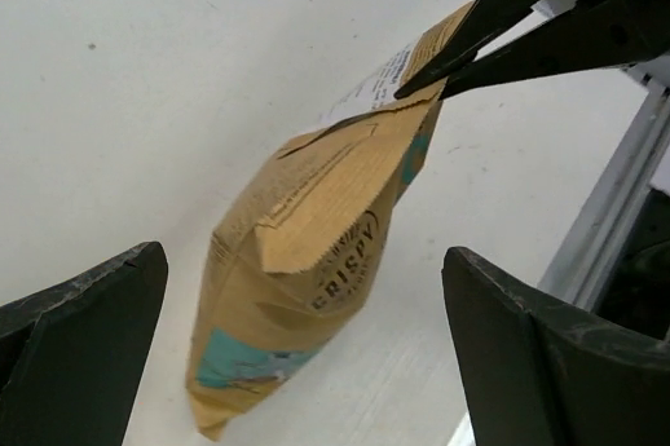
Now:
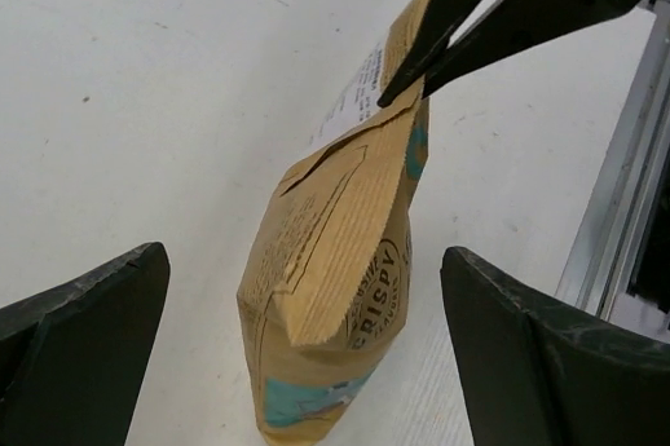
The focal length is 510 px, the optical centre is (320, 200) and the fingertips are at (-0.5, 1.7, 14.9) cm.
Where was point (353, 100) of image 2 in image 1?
[370, 89]
